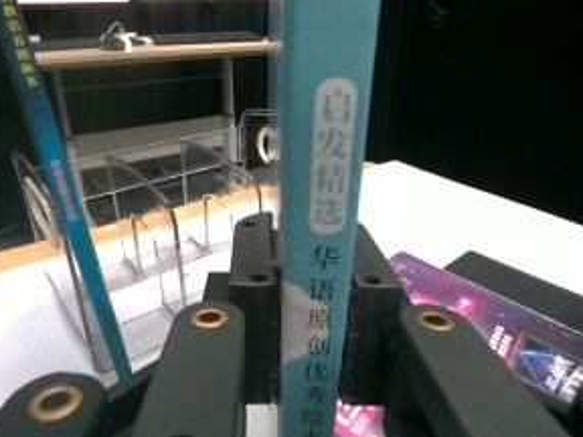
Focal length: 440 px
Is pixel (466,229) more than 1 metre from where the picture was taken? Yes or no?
No
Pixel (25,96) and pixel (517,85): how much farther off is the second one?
1.206 metres, approximately.
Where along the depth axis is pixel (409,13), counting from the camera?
Somewhere near 1.559 metres.
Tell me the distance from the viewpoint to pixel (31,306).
It's 0.393 metres away.
